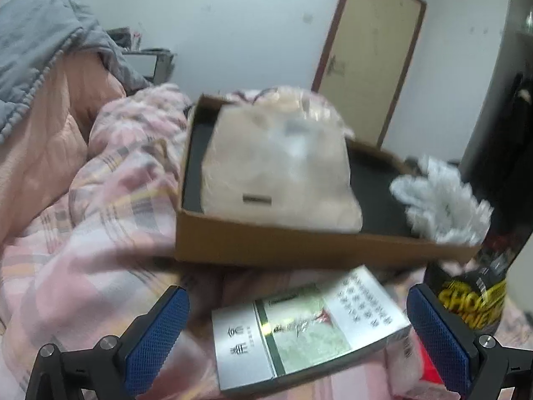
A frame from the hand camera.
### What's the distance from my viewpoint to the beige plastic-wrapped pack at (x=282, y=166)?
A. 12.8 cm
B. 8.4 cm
A

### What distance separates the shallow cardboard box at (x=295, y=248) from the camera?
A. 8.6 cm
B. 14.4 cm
B

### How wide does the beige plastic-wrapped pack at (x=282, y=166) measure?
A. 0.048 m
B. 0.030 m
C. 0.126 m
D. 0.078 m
D

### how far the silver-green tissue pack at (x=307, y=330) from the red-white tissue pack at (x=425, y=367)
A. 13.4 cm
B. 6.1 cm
B

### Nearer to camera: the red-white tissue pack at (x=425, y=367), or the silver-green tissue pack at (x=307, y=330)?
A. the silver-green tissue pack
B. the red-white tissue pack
B

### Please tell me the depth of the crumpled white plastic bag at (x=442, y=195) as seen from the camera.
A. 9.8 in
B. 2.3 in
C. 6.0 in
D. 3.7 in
A

